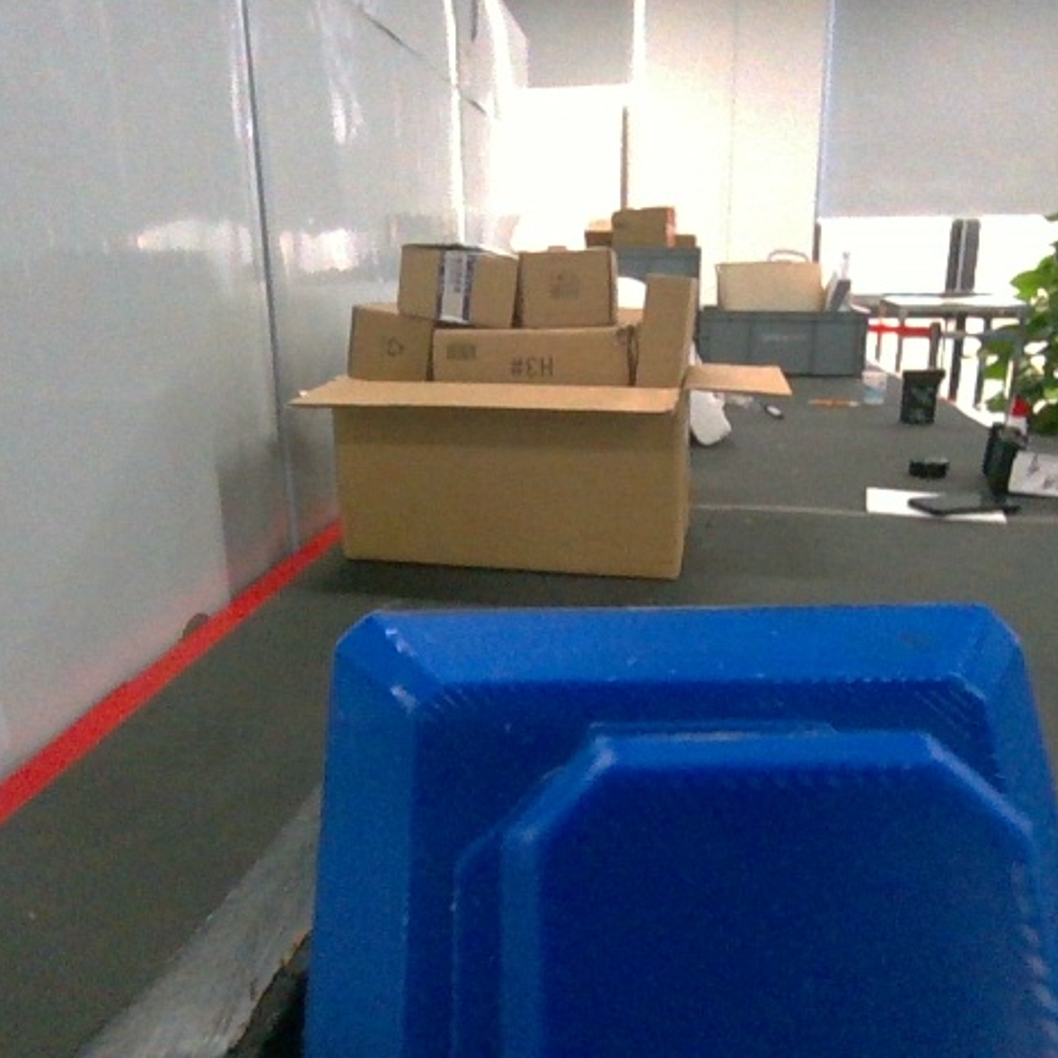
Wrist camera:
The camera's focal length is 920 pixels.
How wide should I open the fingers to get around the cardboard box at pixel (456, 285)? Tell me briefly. About 9.2 cm, judging by the image.
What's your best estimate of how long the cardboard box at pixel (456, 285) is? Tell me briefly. I'd guess 15.0 cm.
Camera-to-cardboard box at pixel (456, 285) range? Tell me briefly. The depth is 116.5 cm.
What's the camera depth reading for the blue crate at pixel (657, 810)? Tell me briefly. 6.4 cm.
